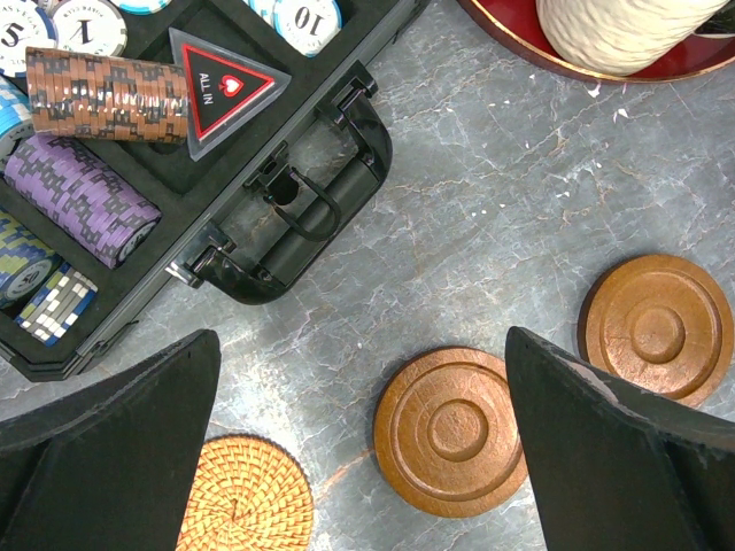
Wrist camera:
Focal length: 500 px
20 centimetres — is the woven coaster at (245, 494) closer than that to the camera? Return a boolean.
false
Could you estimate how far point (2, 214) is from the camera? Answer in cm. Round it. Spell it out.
twenty-five centimetres
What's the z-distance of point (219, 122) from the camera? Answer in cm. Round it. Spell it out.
twenty-seven centimetres
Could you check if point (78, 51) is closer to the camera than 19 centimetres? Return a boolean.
false
